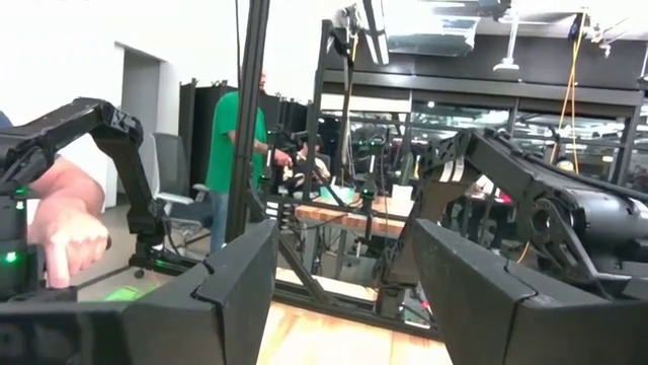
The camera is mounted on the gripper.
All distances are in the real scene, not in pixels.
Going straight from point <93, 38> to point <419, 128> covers 4.3 meters.
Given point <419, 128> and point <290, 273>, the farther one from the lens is point <419, 128>.
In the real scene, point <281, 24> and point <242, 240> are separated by 4.7 meters, point to point.
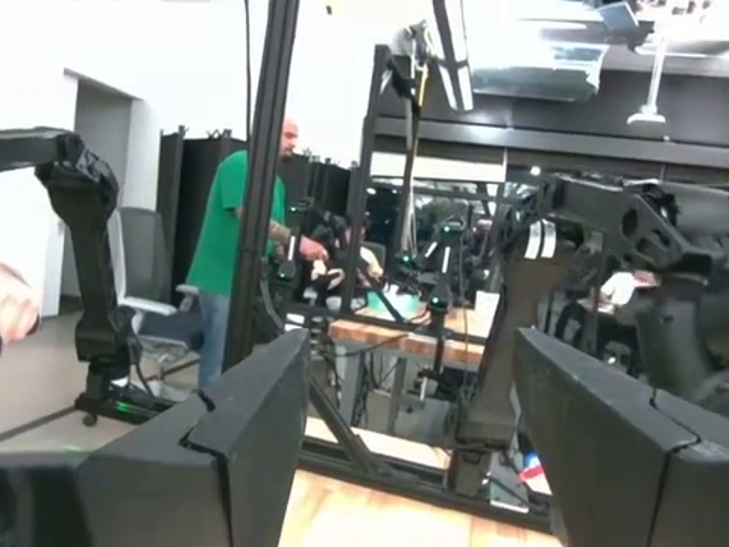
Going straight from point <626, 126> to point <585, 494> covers 5.4 meters.
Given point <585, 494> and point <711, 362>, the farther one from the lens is point <711, 362>.
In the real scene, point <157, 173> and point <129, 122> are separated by 0.6 meters, point to point.
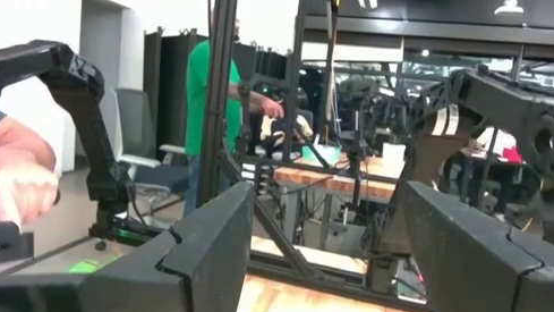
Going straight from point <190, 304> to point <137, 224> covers 0.9 meters.
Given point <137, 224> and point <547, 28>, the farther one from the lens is point <547, 28>.
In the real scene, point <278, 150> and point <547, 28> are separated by 4.2 meters, point to point.
